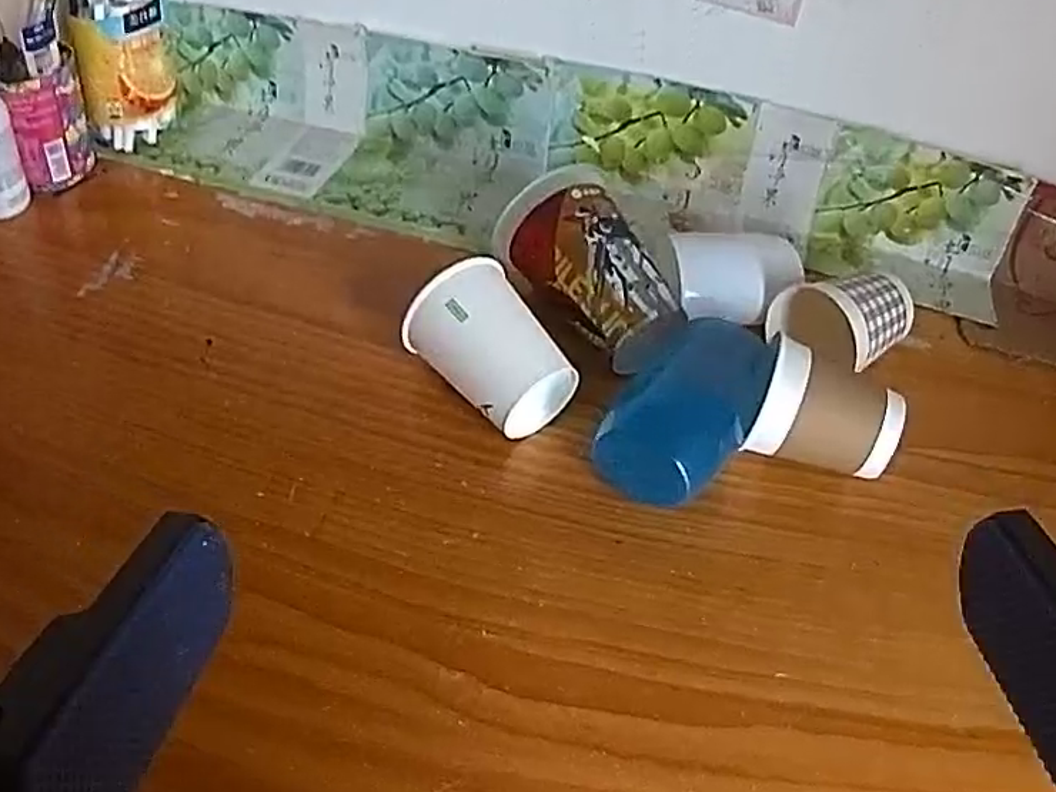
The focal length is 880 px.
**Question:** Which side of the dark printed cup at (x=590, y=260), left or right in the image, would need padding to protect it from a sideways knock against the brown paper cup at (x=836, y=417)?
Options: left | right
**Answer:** right

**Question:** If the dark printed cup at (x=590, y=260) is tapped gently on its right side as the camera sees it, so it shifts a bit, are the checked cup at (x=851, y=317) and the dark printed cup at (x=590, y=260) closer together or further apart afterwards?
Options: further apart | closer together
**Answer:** further apart

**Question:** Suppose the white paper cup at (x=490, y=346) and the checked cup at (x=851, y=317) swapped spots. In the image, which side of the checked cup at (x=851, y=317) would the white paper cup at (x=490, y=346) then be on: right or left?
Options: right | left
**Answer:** right

